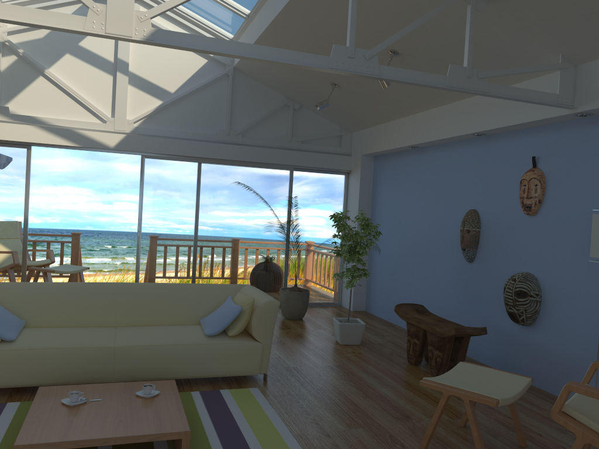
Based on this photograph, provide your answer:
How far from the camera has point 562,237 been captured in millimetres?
4156

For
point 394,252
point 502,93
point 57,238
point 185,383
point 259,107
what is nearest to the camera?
point 502,93

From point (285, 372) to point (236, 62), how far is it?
421cm

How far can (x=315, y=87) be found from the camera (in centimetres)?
646

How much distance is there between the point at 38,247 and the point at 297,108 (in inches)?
317

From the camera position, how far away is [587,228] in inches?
155

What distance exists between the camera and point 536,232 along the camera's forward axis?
4.41m

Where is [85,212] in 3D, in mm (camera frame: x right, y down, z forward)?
(-5176, -290, 12558)

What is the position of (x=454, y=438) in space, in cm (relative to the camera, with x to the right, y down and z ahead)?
(96, 133, 322)

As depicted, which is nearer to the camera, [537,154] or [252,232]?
[537,154]

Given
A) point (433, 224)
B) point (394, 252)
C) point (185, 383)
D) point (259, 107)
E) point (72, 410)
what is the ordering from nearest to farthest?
1. point (72, 410)
2. point (185, 383)
3. point (433, 224)
4. point (394, 252)
5. point (259, 107)

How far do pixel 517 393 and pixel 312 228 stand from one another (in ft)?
15.7

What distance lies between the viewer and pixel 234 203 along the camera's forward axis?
7076 mm

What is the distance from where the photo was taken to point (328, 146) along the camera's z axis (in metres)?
7.47

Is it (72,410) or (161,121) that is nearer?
(72,410)

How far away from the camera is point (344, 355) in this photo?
499 centimetres

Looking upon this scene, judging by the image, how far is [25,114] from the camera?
20.4 feet

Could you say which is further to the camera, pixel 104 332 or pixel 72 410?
pixel 104 332

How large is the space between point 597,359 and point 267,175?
4.71 metres

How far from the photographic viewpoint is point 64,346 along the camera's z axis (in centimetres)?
357

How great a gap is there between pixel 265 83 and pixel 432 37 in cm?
322

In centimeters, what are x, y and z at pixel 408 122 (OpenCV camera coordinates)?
(128, -120, 611)

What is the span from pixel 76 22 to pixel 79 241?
6171 mm
